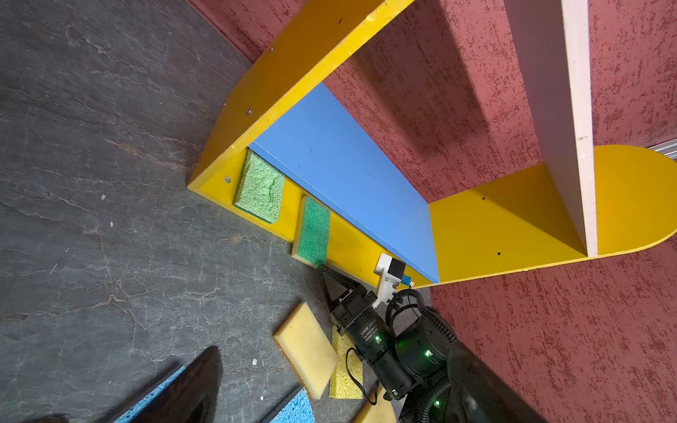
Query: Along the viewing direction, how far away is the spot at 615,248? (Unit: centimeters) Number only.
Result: 40.7
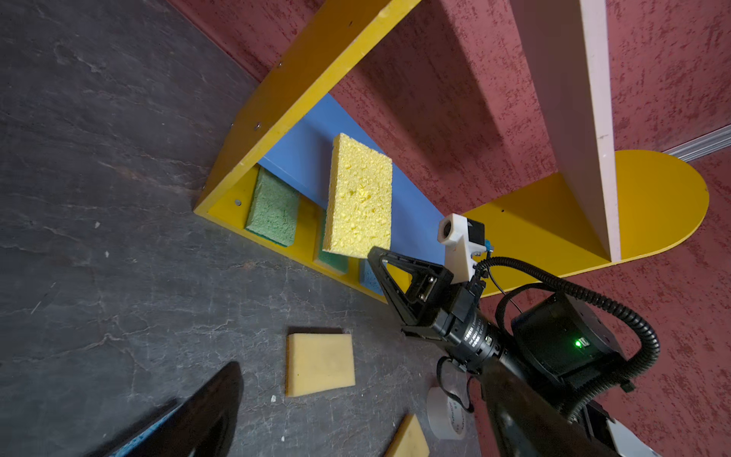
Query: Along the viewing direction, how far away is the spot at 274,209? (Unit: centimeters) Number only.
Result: 38.9
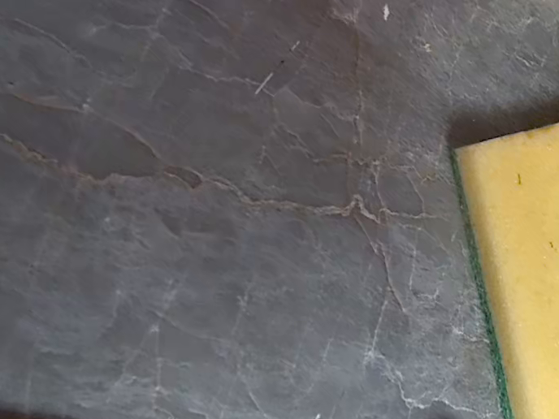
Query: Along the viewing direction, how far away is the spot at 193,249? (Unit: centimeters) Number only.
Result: 19.3
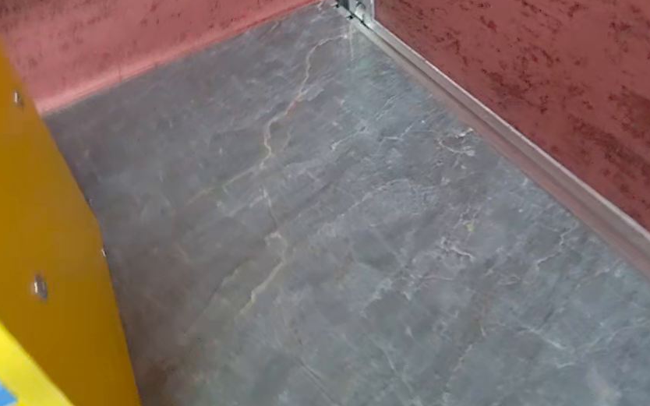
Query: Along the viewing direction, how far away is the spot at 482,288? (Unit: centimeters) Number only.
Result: 33.6
